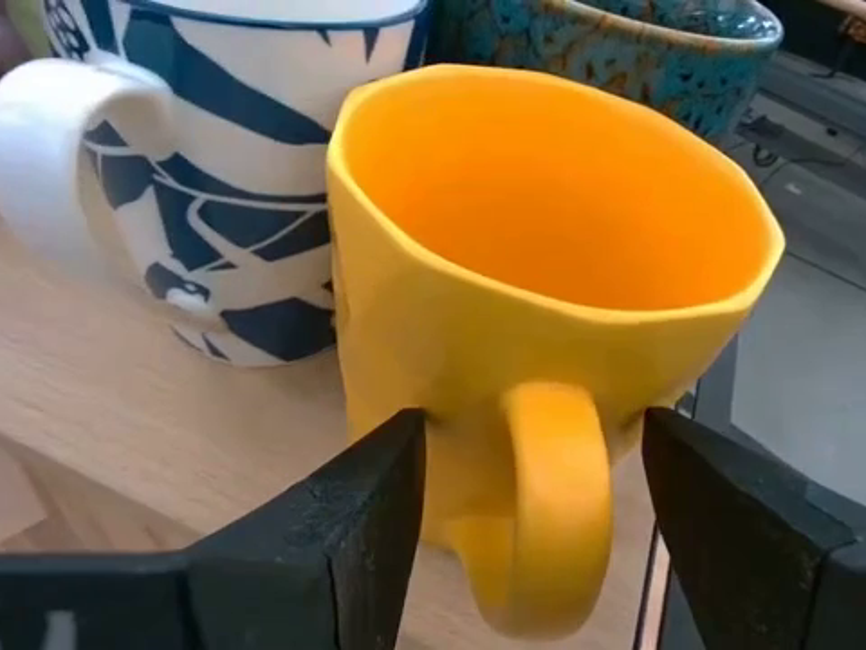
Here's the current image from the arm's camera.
* **EE vertical move in image to aim at the orange mug at (556, 244):** up
* **wrist-cam gripper alignment to the teal mug at (677, 53):** 1.3 inches right; 2.7 inches up
* **gripper approach offset of the teal mug at (677, 53):** 2.0 inches
* **L/R of the blue-patterned white mug at (192, 91) w.r.t. gripper:** left
* **offset to the handle at (55, 96), gripper frame:** 3.3 inches left; 2.3 inches up; 0.3 inches forward
* **Image vertical correction to aim the gripper at the blue-patterned white mug at (192, 91):** up
